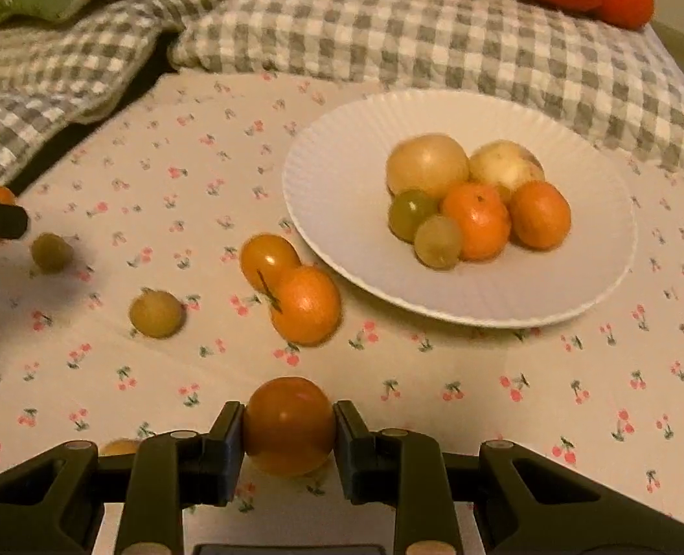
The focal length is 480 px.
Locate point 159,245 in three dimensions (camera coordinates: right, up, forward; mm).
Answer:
(-116, 21, 294)

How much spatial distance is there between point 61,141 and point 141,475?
0.41 m

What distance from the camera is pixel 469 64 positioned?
382 millimetres

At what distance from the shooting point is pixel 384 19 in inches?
15.68

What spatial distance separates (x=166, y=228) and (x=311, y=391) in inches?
8.48

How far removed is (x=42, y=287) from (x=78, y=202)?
0.283 ft

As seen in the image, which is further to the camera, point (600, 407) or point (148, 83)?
point (148, 83)

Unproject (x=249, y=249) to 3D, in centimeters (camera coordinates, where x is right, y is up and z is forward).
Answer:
(-5.0, 1.5, 25.5)

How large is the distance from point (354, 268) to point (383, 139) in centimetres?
13.1

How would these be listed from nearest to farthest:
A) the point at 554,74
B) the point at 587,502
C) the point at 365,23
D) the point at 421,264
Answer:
the point at 587,502, the point at 421,264, the point at 554,74, the point at 365,23

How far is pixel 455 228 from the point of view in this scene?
23.9 centimetres

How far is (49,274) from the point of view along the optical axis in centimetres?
28.0

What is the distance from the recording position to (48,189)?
34.4 centimetres

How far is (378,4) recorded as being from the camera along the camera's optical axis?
0.41 metres

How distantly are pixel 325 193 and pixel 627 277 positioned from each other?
20.2 cm

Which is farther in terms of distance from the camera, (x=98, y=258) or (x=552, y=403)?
(x=98, y=258)

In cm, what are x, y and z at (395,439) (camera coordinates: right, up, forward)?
(1.2, -3.4, 9.7)

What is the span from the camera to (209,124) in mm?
386

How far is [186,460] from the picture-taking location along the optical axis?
0.09 metres

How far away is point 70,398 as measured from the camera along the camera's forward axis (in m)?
0.22

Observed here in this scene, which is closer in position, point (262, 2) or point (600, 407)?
point (600, 407)

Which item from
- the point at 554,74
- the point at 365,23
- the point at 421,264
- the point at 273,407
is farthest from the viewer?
the point at 365,23

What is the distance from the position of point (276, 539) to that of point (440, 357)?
118 millimetres
